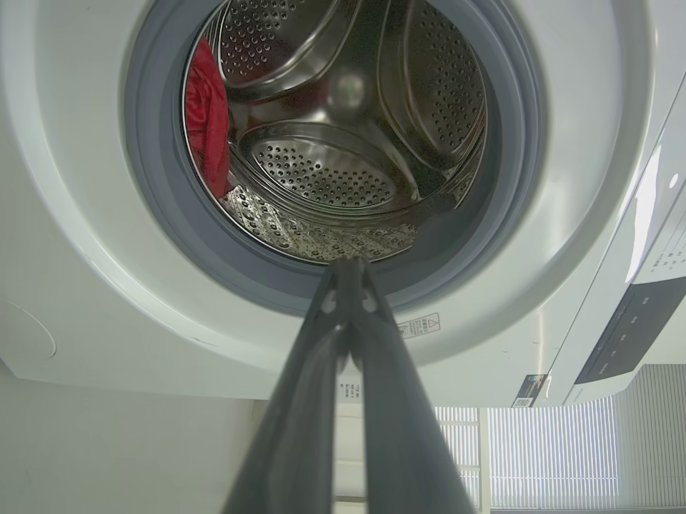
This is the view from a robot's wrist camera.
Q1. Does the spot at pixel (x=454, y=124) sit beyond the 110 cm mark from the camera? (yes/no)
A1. no

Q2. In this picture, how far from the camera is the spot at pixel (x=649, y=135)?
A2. about 24.8 cm

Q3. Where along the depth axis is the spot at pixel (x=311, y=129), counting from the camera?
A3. about 66.7 cm

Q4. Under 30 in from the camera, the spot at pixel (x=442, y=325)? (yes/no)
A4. yes

